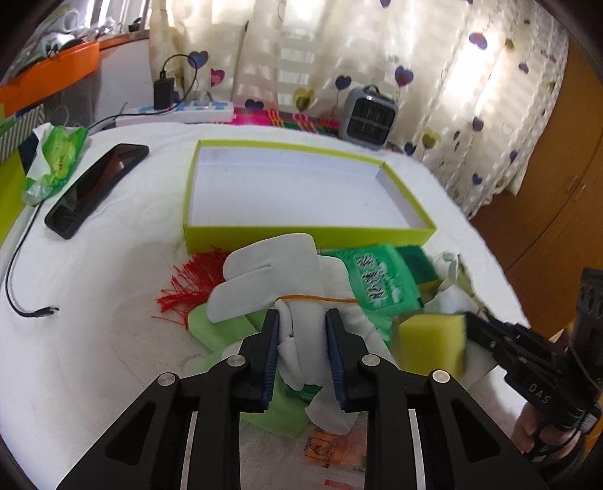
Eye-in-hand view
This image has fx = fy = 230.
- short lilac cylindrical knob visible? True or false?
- False.
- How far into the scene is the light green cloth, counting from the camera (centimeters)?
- It's roughly 13.5 cm from the lens.
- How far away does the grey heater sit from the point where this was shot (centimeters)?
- 41.4 cm, roughly.
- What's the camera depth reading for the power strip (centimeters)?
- Close to 33.9 cm.
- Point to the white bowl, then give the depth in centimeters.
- This image doesn't seem to have a white bowl in it.
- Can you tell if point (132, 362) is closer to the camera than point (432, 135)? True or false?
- True.
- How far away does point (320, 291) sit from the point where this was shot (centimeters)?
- 11.8 cm from the camera.
